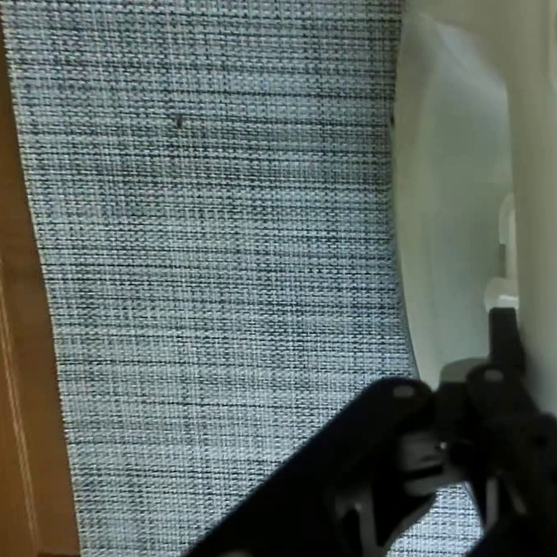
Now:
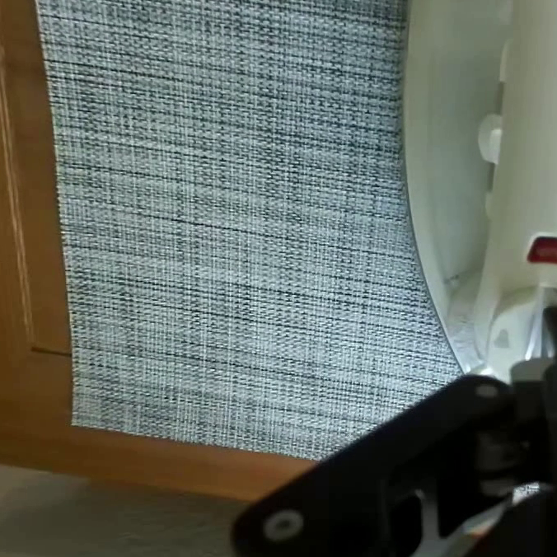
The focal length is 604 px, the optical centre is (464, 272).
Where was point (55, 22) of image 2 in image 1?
[51, 228]
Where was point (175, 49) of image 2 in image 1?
[170, 238]
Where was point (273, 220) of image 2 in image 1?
[281, 390]
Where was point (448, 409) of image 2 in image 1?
on the gripper
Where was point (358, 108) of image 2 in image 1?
[357, 270]
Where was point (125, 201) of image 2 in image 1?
[129, 391]
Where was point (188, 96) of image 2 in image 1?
[186, 281]
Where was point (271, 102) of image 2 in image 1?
[270, 276]
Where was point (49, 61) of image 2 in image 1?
[46, 265]
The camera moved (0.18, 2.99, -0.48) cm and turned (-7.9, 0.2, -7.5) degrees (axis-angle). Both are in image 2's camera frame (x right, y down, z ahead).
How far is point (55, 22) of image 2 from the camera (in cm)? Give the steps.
Match in image 1: (51, 228)
Lens distortion: small
With the camera's turn undone = (51, 228) rotated by (7.9, -0.2, 7.5) degrees = (52, 87)
Shift in y = 87 − 22 = 65 px
Pixels from centre = 87 − 272 = -185 px
Depth = (focal length × move down − pixels from centre × move ahead) / shift = (604 × 2.99 − (-185) × (-0.48)) / 65 = (1805.96 − 88.8) / 65 = 1717.16 / 65 = 26.4 cm
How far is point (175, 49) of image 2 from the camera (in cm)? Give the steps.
Match in image 1: (170, 238)
Lens distortion: small
With the camera's turn undone = (170, 238) rotated by (7.9, -0.2, 7.5) degrees = (174, 114)
Shift in y = 114 − 49 = 65 px
Pixels from centre = 114 − 272 = -158 px
Depth = (focal length × move down − pixels from centre × move ahead) / shift = (604 × 2.99 − (-158) × (-0.48)) / 65 = (1805.96 − 75.84) / 65 = 1730.12 / 65 = 26.6 cm
